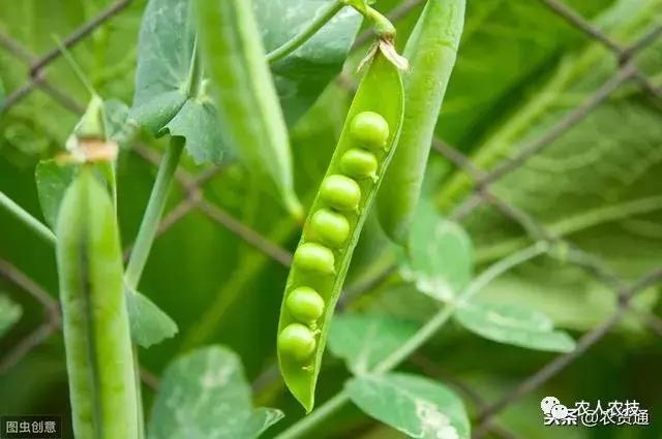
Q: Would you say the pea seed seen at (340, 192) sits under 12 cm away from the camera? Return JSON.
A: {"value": false}
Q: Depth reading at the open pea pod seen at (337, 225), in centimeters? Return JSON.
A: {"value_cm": 27.6}
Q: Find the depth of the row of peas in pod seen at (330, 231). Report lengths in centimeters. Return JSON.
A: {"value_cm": 27.6}
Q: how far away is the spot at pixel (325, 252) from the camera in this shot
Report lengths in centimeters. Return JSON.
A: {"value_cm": 27.8}
